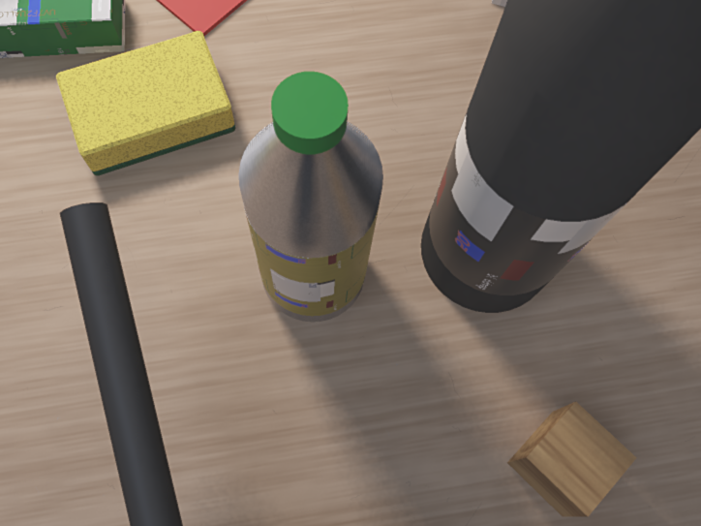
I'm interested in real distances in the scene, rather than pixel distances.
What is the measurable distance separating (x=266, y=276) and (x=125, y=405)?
0.401ft

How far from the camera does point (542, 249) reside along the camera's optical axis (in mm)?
357

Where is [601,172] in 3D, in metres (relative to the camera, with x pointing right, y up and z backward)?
(0.096, 0.034, -0.277)

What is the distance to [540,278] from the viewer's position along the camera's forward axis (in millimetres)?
407

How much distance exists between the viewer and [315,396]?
1.468 ft

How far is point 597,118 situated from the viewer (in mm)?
248

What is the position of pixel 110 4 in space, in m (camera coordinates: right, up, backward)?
(-0.164, 0.177, -0.492)

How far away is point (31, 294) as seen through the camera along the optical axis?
46.1 centimetres

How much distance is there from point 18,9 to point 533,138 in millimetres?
383

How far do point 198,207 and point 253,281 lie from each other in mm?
65

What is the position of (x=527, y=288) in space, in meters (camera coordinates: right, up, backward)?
(0.103, -0.015, -0.422)

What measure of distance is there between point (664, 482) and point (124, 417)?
32.1 centimetres

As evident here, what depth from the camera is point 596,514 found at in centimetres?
43.2

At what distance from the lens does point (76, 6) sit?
49.0 centimetres

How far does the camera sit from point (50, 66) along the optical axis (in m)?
0.516

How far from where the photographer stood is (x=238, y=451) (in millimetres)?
435

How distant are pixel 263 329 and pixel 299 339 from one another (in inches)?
0.93

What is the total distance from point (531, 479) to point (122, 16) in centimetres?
41.9
